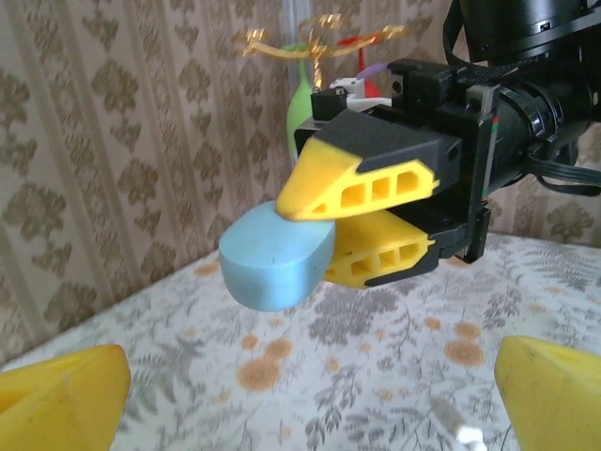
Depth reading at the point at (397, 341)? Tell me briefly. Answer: Somewhere near 41.5 cm.
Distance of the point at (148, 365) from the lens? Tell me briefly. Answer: Somewhere near 40.6 cm.
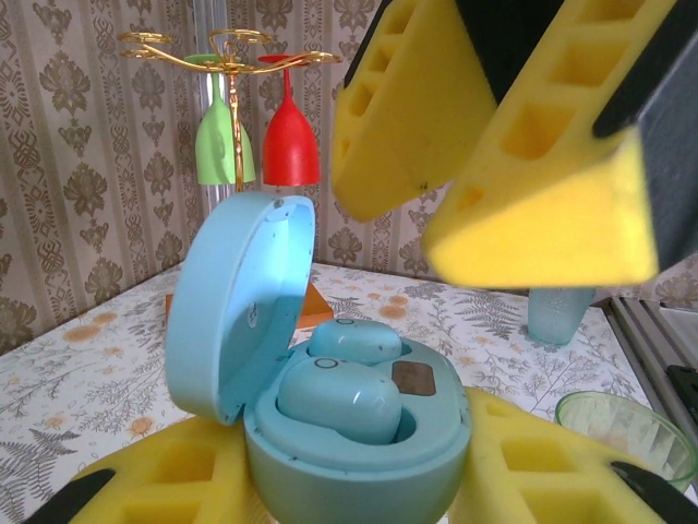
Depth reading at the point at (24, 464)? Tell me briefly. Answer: Somewhere near 34.8 cm.
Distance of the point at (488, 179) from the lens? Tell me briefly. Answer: Somewhere near 7.3 cm.
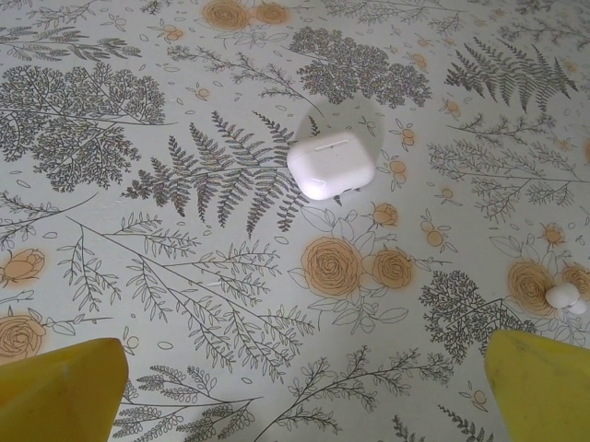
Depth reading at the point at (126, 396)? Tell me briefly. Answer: Somewhere near 17.8 cm.
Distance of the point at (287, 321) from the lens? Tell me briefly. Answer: Somewhere near 20.9 cm.
